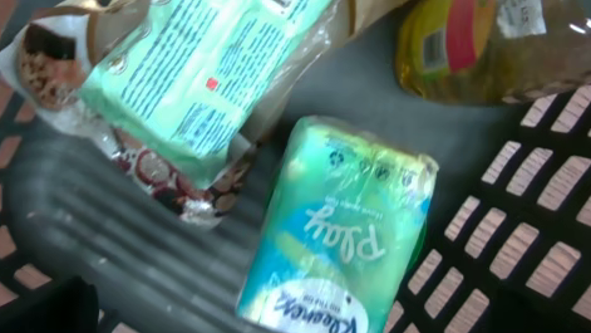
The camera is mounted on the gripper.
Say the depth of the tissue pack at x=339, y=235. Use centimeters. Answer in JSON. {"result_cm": 12.6}
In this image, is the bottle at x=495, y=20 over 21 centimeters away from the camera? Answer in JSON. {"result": false}
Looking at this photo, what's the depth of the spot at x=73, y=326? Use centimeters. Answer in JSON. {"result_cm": 9.0}
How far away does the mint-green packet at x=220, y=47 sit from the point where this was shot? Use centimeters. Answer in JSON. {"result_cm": 18.7}
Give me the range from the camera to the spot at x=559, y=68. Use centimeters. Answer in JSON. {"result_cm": 11.8}
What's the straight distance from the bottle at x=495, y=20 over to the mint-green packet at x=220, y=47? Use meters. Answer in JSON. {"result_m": 0.115}
